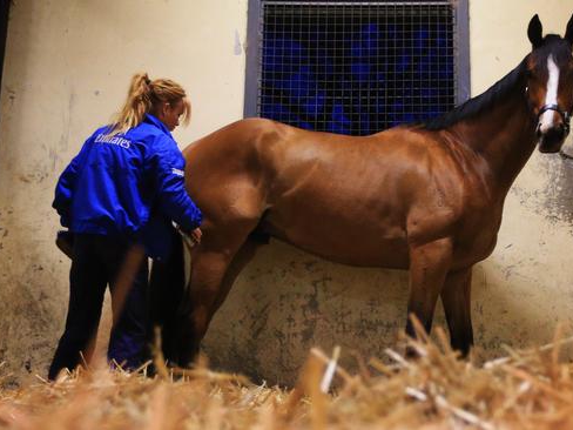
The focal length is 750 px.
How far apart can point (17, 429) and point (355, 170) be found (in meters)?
2.46

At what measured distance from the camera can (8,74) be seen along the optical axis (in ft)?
13.7

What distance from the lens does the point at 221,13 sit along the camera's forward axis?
4196mm

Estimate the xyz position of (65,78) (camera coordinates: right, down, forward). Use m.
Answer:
(-1.20, -0.74, 4.15)

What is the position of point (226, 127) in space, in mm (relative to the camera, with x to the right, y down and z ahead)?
(-287, -417, 3600)

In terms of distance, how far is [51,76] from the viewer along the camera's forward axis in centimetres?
416

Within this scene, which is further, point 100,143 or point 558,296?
point 558,296

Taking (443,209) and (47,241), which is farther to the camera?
(47,241)

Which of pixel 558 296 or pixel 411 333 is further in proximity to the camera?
pixel 558 296

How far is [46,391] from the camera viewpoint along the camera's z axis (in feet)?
5.53

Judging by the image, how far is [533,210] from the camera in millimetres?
3800

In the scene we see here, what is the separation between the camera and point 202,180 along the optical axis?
3.45m

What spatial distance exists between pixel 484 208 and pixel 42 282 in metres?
2.21

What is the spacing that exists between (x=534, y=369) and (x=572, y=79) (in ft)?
6.96

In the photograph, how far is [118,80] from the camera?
163 inches

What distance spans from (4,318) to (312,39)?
7.17 ft

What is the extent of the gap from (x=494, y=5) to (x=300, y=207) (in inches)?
67.8

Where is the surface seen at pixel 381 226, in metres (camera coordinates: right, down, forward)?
(0.42, 0.05, 3.29)

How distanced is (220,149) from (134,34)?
1129mm

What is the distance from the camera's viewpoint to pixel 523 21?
160 inches

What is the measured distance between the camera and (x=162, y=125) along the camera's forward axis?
10.5ft
